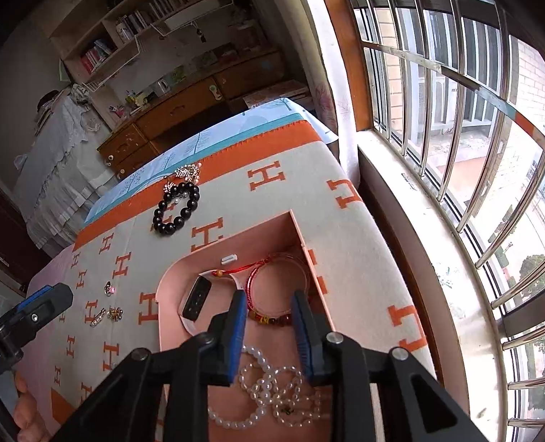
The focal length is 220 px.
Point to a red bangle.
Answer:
(264, 279)

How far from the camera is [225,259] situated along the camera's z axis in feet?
0.60

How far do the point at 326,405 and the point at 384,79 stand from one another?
0.84 meters

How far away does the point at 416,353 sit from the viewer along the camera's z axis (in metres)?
0.11

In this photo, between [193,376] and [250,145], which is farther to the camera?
[250,145]

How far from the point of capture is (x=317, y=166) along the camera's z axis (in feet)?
0.85

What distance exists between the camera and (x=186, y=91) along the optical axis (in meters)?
0.89

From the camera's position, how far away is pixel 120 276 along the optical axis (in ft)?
0.88

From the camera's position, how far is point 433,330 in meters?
0.46

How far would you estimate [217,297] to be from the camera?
0.631 ft

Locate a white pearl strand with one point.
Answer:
(268, 390)

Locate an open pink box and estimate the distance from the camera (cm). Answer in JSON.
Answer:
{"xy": [196, 259], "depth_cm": 17.8}

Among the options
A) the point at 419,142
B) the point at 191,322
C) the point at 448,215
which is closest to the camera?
the point at 191,322

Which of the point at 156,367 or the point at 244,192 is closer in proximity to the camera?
the point at 156,367

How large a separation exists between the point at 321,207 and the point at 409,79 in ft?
1.88

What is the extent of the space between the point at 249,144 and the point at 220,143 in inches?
3.22

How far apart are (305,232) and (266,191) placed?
8.1 centimetres

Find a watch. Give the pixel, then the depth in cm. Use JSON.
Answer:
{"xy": [196, 302], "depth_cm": 18.1}

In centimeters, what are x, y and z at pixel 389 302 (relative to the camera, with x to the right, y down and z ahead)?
(9.0, 6.0, 14.2)

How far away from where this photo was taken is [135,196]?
406 mm

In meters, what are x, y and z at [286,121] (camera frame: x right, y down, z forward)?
(0.026, -0.177, 0.362)
